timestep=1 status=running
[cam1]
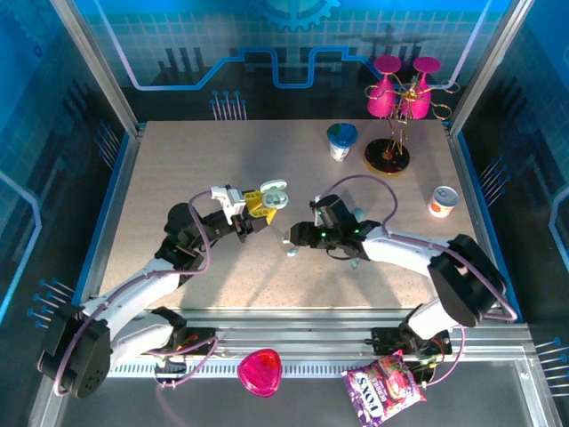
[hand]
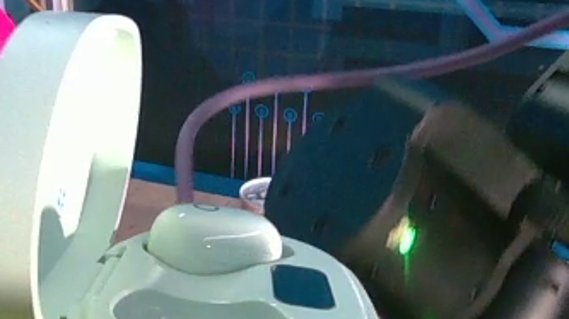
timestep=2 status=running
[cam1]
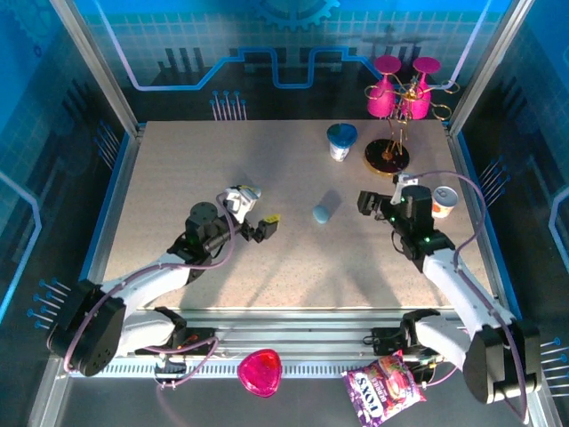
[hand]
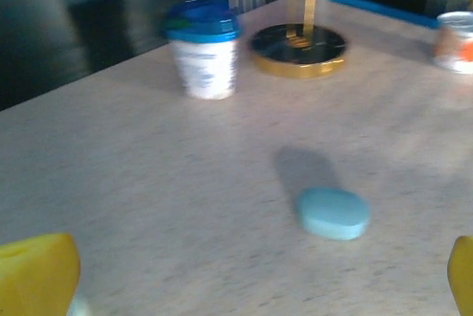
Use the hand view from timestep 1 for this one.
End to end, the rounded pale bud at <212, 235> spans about 1.9 centimetres.
